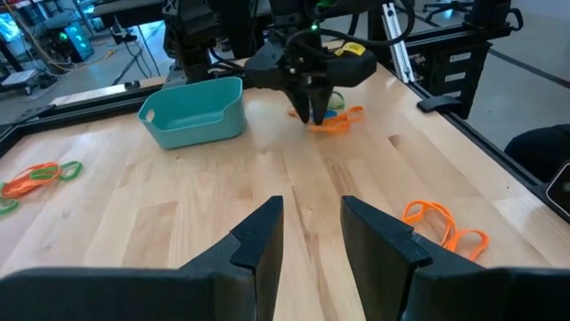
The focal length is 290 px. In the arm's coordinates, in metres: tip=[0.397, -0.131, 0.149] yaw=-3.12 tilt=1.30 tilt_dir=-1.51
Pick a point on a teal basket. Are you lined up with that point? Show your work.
Teal basket: at (191, 114)
Going straight down, the gripper lands: below the picture
Gap right in the picture ≈ -0.193 m
Gap up in the picture ≈ 0.372 m
Picture right, in the arm's axes = (cos(yaw), sin(yaw)) = (cos(-3.12), sin(-3.12)) = (-1.000, -0.022)
Picture up, in the arm's axes = (-sin(yaw), cos(yaw)) = (0.022, -1.000)
Move = gap right × picture right + gap up × picture up = -0.193 × (-1.000, -0.022) + 0.372 × (0.022, -1.000) = (0.201, -0.368) m
Target = tip + move = (0.397, -0.131) + (0.201, -0.368) = (0.598, -0.499) m
Distance to move = √(0.201² + (-0.368)²) = 0.419 m
Lined up (within 0.02 m)? 0.419 ≥ 0.02, so no
